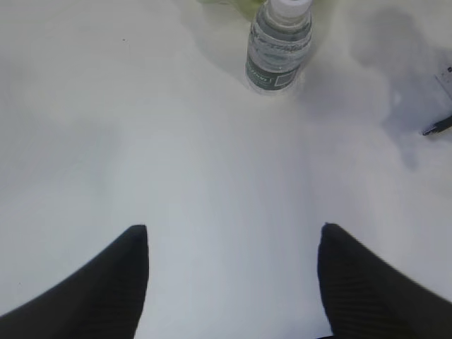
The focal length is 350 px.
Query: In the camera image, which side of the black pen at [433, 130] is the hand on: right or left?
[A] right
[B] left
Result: B
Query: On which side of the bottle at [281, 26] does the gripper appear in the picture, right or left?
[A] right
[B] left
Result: B
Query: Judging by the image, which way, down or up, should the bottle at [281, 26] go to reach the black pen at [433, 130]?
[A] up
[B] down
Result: B
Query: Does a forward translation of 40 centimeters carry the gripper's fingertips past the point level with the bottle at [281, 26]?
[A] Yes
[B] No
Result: A
